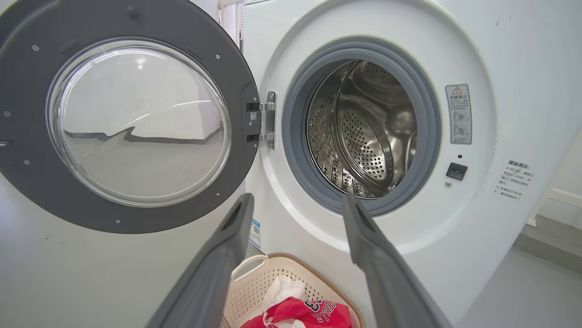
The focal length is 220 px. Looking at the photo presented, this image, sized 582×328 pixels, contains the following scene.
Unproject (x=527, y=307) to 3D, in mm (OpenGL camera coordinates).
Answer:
(807, -424, -704)

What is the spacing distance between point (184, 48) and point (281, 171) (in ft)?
1.196

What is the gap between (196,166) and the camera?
20.50 inches

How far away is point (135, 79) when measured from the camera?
1.306 ft

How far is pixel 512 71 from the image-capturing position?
0.875 feet

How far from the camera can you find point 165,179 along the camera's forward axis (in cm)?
49.5

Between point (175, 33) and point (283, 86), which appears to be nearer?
point (175, 33)

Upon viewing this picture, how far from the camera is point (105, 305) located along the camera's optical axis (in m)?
0.628

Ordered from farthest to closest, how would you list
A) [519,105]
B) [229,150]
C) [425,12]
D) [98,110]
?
1. [229,150]
2. [98,110]
3. [425,12]
4. [519,105]

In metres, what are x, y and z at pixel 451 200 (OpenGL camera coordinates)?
(0.271, -0.030, -0.368)

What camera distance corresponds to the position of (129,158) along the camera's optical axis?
1.449ft

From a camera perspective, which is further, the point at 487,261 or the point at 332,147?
the point at 332,147

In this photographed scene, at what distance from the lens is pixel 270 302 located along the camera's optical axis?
63.4 cm

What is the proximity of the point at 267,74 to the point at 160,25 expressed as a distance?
0.247 m

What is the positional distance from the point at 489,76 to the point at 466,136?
0.283ft

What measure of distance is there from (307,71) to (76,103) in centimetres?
43.5

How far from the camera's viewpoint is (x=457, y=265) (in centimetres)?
36.8

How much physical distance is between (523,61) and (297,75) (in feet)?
1.271

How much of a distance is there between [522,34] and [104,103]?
631 mm

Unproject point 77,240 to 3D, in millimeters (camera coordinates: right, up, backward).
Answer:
(-836, -226, -850)

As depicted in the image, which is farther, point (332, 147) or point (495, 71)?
point (332, 147)

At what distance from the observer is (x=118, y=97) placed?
1.294 ft

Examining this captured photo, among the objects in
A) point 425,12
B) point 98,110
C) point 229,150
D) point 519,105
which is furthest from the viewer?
point 229,150
